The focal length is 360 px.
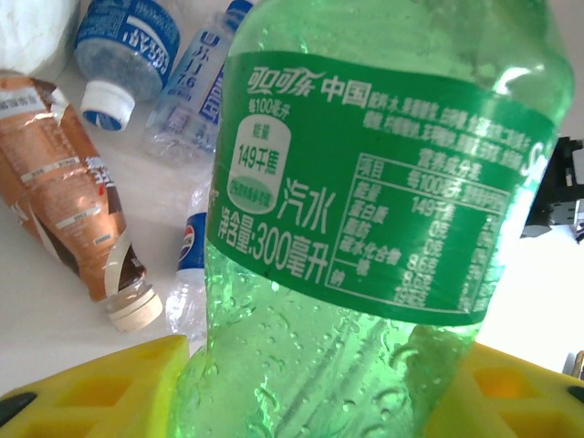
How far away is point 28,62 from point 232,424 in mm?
245

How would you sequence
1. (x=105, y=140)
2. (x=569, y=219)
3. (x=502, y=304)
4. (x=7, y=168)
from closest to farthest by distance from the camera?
(x=7, y=168) < (x=105, y=140) < (x=569, y=219) < (x=502, y=304)

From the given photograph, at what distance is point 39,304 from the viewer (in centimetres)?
22.9

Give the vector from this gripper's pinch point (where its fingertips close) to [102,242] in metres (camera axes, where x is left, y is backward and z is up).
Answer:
(0.117, -0.124, 0.020)

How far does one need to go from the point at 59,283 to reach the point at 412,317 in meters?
0.251

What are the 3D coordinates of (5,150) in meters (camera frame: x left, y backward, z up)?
(0.155, -0.192, 0.037)

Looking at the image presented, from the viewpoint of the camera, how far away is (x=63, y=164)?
0.203 metres

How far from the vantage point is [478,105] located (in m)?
0.054

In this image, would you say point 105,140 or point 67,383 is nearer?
point 67,383

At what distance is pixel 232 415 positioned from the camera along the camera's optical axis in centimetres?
6.6

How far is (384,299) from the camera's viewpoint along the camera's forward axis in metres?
0.060

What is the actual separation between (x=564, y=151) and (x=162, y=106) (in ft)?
1.141

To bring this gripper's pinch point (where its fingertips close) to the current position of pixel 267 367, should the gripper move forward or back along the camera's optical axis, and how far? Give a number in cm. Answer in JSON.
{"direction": "back", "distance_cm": 2.8}

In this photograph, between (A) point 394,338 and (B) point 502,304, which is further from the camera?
(B) point 502,304

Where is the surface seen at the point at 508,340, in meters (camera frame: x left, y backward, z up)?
(-0.287, -0.471, -0.162)

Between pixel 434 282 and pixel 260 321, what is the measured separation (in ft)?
0.104

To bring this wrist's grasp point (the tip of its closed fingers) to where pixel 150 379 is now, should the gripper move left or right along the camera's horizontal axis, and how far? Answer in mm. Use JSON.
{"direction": "left", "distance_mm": 29}

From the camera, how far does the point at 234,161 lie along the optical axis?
0.065 m

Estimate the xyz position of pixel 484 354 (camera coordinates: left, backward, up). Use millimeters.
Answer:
(-41, -76, -29)

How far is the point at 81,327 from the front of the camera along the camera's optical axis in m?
0.238

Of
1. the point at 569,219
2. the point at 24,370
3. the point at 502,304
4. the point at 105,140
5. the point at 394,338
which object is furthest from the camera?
the point at 502,304

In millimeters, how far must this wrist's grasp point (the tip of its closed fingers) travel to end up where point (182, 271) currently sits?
169

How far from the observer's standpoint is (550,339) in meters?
0.519

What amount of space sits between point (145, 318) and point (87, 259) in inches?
2.05

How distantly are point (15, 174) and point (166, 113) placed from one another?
97mm

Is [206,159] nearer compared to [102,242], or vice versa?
[102,242]

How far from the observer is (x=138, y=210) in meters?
0.272
